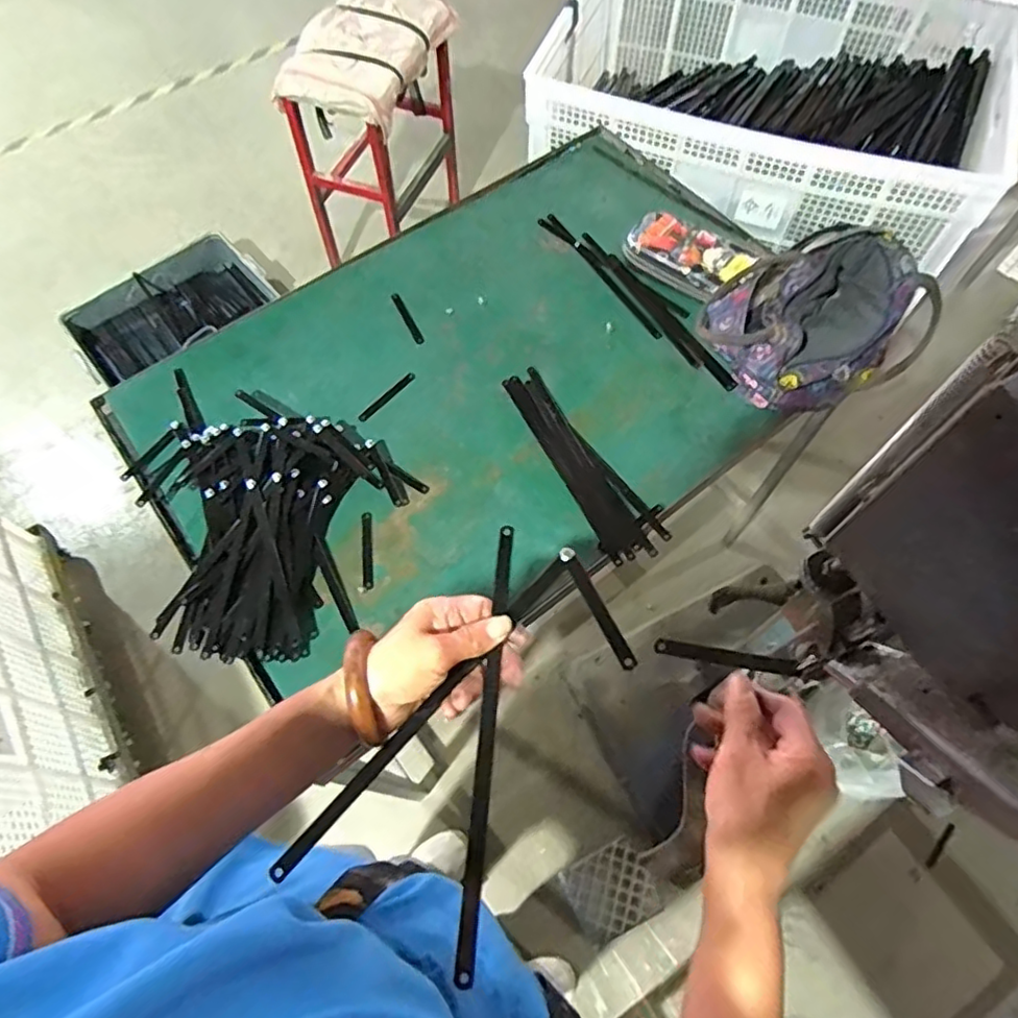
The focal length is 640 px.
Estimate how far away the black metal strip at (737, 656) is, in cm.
46.9
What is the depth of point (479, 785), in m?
0.437
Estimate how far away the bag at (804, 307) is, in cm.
83.8
